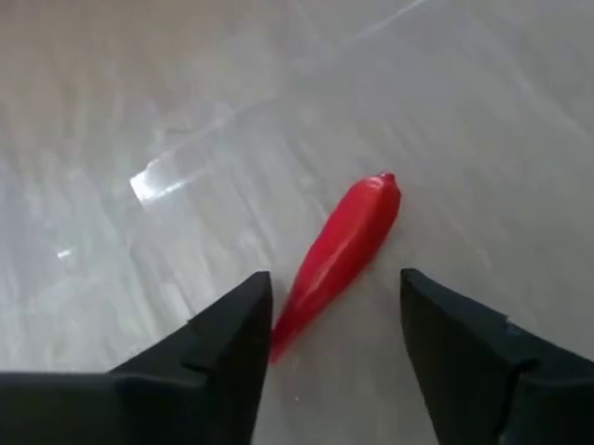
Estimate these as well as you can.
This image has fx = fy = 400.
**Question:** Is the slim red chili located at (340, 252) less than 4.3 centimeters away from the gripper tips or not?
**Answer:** Yes.

